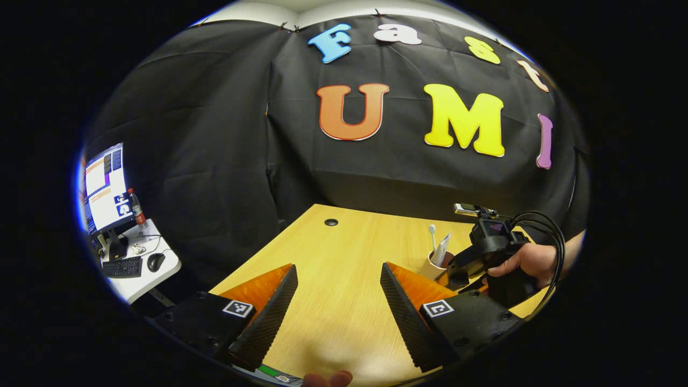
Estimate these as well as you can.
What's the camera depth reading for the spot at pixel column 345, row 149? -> Roughly 625 mm
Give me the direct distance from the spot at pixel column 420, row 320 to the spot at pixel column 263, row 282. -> Roughly 107 mm
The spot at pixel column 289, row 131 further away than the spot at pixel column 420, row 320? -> Yep
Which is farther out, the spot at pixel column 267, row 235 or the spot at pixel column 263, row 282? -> The spot at pixel column 267, row 235
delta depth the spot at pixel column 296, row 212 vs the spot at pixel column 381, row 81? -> Roughly 295 mm
